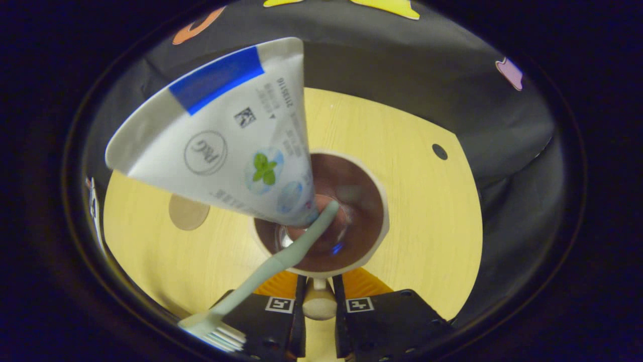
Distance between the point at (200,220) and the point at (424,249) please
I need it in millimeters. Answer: The vector from the point at (200,220) to the point at (424,249) has a length of 399 millimeters.
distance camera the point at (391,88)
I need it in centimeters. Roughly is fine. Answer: The point at (391,88) lies at roughly 33 centimeters from the camera.
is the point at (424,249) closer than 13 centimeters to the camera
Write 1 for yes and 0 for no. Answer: 0
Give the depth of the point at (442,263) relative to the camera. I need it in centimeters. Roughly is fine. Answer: From where the picture was taken, the point at (442,263) is about 22 centimeters away.
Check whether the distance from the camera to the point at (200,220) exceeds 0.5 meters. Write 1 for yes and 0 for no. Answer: 0
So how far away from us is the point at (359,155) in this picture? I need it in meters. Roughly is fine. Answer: The point at (359,155) appears at a camera distance of 0.29 meters.
